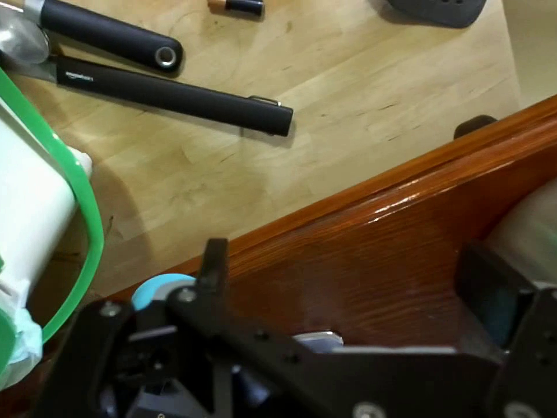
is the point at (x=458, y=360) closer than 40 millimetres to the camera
no
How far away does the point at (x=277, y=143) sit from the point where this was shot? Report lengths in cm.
45.2 centimetres from the camera.
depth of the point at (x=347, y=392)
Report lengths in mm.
That's 74 millimetres.
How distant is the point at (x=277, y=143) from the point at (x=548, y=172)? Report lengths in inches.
Around 9.5 inches, point to point.
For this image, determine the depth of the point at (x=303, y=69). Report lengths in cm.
Somewhere near 41.7 centimetres.
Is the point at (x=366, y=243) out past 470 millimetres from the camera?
no
